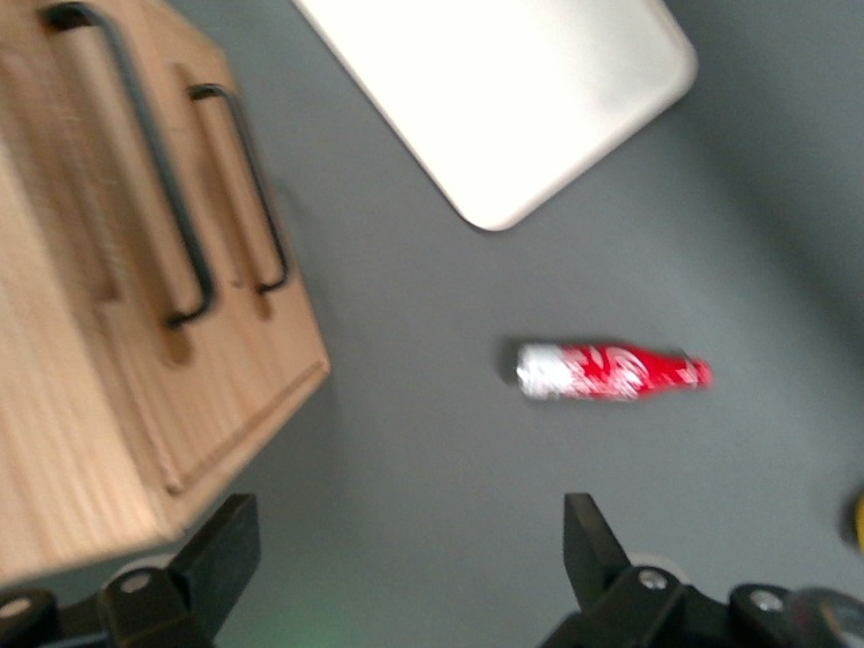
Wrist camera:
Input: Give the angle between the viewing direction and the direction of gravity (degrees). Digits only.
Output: 10
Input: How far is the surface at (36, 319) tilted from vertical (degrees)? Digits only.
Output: 85
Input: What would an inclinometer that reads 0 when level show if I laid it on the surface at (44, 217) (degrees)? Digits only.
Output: 83
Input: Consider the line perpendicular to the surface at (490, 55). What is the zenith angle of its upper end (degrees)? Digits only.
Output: 1
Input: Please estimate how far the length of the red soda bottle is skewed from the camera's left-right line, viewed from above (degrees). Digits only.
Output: 1
